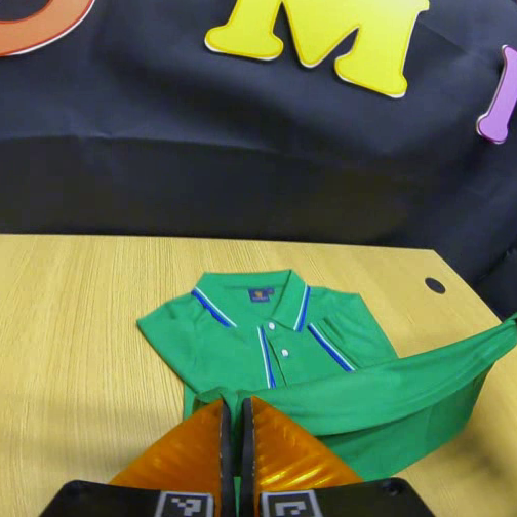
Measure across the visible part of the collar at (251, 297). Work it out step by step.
Physical span ≈ 16.0 cm
Edge pixels: (193, 294), (307, 301)
Span in pixels = sqrt((307 - 193)^2 + (301 - 294)^2) = 114 px
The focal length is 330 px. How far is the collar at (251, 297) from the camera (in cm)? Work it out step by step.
Depth = focal length * physical span / span in pixels = 330 * 16.0 / 114 = 46.3 cm
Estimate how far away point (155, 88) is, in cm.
35.4
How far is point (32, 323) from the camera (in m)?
0.318
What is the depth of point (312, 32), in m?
0.335
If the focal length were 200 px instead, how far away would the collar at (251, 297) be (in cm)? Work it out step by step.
Depth = focal length * physical span / span in pixels = 200 * 16.0 / 114 = 28.1 cm
